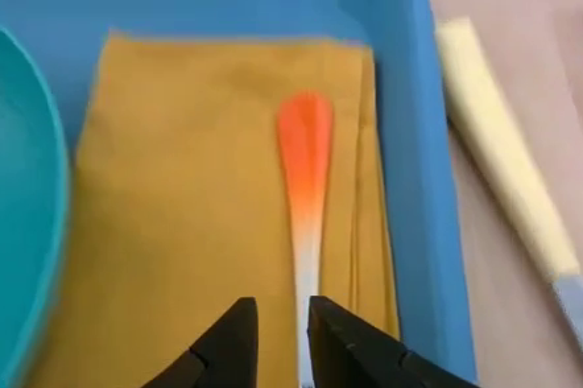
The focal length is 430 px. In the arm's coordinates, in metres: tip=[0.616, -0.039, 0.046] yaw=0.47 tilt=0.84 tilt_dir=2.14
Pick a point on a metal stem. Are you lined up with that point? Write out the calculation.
Metal stem: at (306, 285)
Spot straight below the gripper: (282, 337)
Gap right in the image ≈ 0.008 m
Gap up in the image ≈ 0.016 m
Image right, in the arm's axes = (cos(yaw), sin(yaw)) = (cos(0.47), sin(0.47)) = (0.892, 0.453)
Image up, in the arm's axes = (-sin(yaw), cos(yaw)) = (-0.453, 0.892)
Move = gap right × image right + gap up × image up = 0.008 × (0.892, 0.453) + 0.016 × (-0.453, 0.892) = (0.000, 0.018) m
New position = tip + move = (0.616, -0.039) + (0.000, 0.018) = (0.616, -0.021) m
Length of the move = √(0.000² + 0.018²) = 0.018 m
Lined up (within 0.02 m)? 0.018 < 0.02, so yes
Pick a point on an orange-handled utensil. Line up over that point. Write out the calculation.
Orange-handled utensil: at (304, 157)
Spot straight below the gripper: (282, 337)
Gap right in the image ≈ 0.011 m
Gap up in the image ≈ 0.064 m
Image right, in the arm's axes = (cos(yaw), sin(yaw)) = (cos(0.47), sin(0.47)) = (0.892, 0.453)
Image up, in the arm's axes = (-sin(yaw), cos(yaw)) = (-0.453, 0.892)
Move = gap right × image right + gap up × image up = 0.011 × (0.892, 0.453) + 0.064 × (-0.453, 0.892) = (-0.019, 0.062) m
New position = tip + move = (0.616, -0.039) + (-0.019, 0.062) = (0.597, 0.023) m
Length of the move = √((-0.019)² + 0.062²) = 0.065 m
Lined up already (within 0.02 m)? 0.065 ≥ 0.02, so no
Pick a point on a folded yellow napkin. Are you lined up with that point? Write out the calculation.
Folded yellow napkin: at (198, 185)
Spot straight below the gripper: (282, 337)
Gap right in the image ≈ -0.028 m
Gap up in the image ≈ 0.057 m
Image right, in the arm's axes = (cos(yaw), sin(yaw)) = (cos(0.47), sin(0.47)) = (0.892, 0.453)
Image up, in the arm's axes = (-sin(yaw), cos(yaw)) = (-0.453, 0.892)
Move = gap right × image right + gap up × image up = -0.028 × (0.892, 0.453) + 0.057 × (-0.453, 0.892) = (-0.051, 0.038) m
New position = tip + move = (0.616, -0.039) + (-0.051, 0.038) = (0.565, -0.001) m
Length of the move = √((-0.051)² + 0.038²) = 0.064 m
Lined up (within 0.02 m)? 0.064 ≥ 0.02, so no
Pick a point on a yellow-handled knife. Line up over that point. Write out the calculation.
Yellow-handled knife: at (508, 172)
Spot straight below the gripper: (282, 337)
Gap right in the image ≈ 0.083 m
Gap up in the image ≈ 0.057 m
Image right, in the arm's axes = (cos(yaw), sin(yaw)) = (cos(0.47), sin(0.47)) = (0.892, 0.453)
Image up, in the arm's axes = (-sin(yaw), cos(yaw)) = (-0.453, 0.892)
Move = gap right × image right + gap up × image up = 0.083 × (0.892, 0.453) + 0.057 × (-0.453, 0.892) = (0.048, 0.088) m
New position = tip + move = (0.616, -0.039) + (0.048, 0.088) = (0.664, 0.049) m
Length of the move = √(0.048² + 0.088²) = 0.100 m
Lined up already (within 0.02 m)? 0.100 ≥ 0.02, so no
